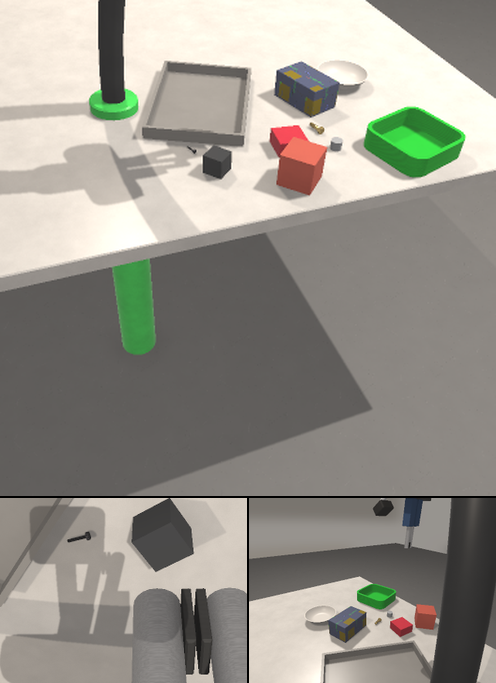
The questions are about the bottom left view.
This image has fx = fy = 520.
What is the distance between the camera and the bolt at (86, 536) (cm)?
About 42.7 centimetres.

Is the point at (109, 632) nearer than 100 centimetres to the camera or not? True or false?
True.

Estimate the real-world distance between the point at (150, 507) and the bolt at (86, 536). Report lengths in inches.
About 2.3 inches.

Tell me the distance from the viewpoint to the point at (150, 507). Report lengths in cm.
About 41.3 centimetres.

